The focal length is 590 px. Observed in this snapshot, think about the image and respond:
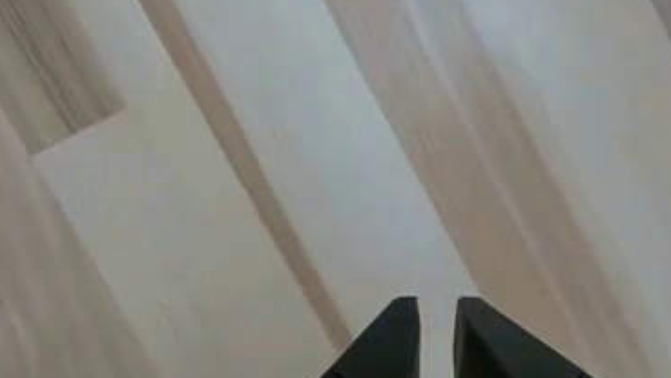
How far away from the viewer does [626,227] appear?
0.560 feet

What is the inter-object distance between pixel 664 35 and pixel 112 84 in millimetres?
160

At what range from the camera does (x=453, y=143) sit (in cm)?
16.7

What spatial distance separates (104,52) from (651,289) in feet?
0.56

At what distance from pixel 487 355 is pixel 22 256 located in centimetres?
12.8

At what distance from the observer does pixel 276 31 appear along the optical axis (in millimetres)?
164

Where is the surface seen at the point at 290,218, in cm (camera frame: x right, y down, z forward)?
(-1.2, 0.8, 16.3)

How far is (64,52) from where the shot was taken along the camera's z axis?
16.0 cm

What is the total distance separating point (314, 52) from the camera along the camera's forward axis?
165mm

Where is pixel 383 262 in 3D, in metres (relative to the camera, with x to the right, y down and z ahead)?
(0.014, 0.021, 0.165)

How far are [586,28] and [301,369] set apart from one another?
12.9 centimetres

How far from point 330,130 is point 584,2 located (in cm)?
8.5

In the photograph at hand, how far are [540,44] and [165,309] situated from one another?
0.13 meters

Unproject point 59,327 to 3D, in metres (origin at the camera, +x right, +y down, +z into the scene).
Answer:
(-0.071, 0.036, 0.158)

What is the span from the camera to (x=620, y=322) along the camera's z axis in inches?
6.68

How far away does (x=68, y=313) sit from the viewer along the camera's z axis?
0.16 m

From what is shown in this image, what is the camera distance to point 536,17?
0.17 m

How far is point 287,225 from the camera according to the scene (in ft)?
0.53
